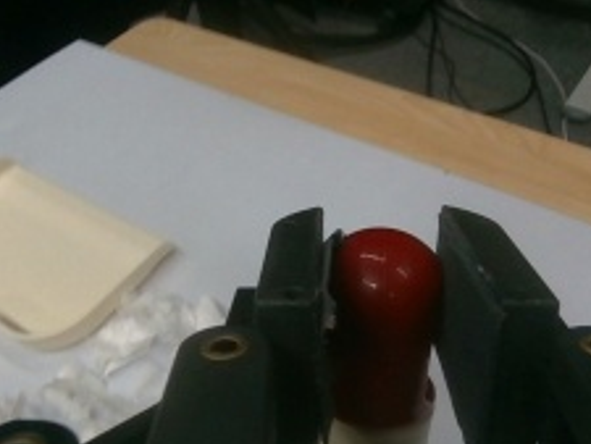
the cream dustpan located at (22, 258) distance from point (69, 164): 9.6cm.
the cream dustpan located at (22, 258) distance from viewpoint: 38.6cm.
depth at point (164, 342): 33.1cm.
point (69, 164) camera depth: 45.1cm.
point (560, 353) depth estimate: 7.0cm.
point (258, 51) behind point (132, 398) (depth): 25.9cm.
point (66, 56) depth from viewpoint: 56.1cm.
